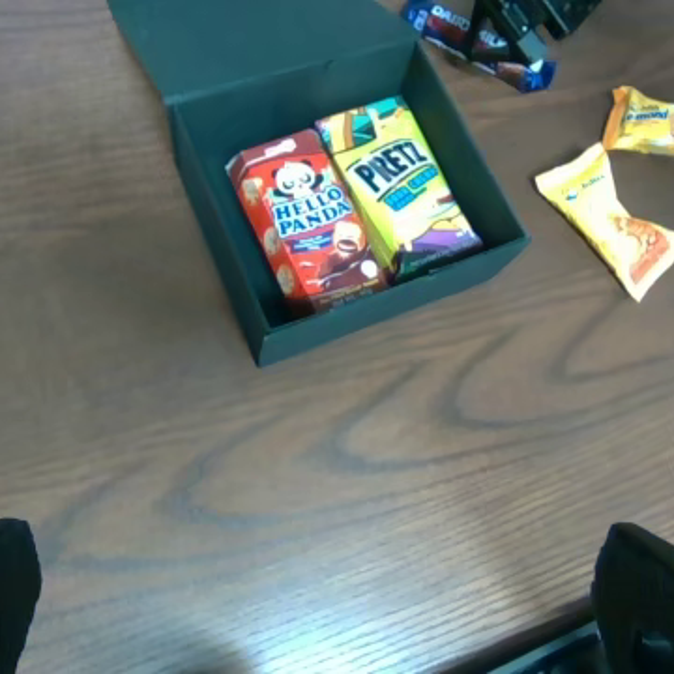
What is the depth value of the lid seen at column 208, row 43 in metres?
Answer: approx. 0.454 m
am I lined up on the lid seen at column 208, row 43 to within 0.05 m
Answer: no
